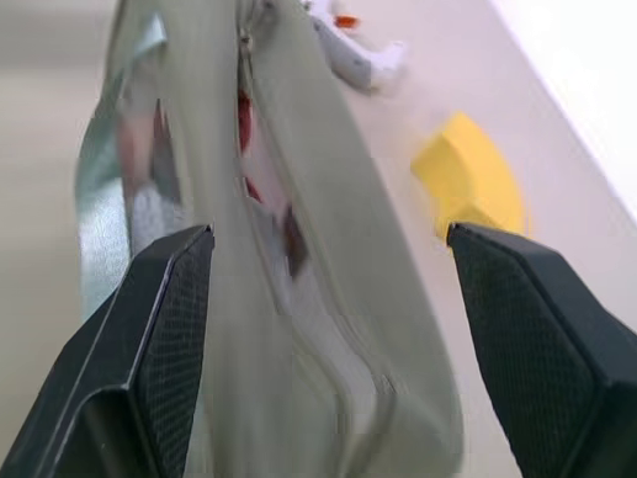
Which object has the greater depth, the spot at (490,194) or the spot at (129,308)? the spot at (490,194)
Which object has the greater depth, the spot at (563,287) or the spot at (486,194)? the spot at (486,194)
What's the camera depth reading for the spot at (569,421)? Report lengths in cm. A rough figure will do. approximately 7 cm
what is distance of the spot at (566,348) to the camera
Report lengths in cm. A rough figure will do. approximately 7 cm
how far away is the spot at (553,466) from the camera in this shot
Report lengths in cm. A rough figure will do. approximately 7 cm
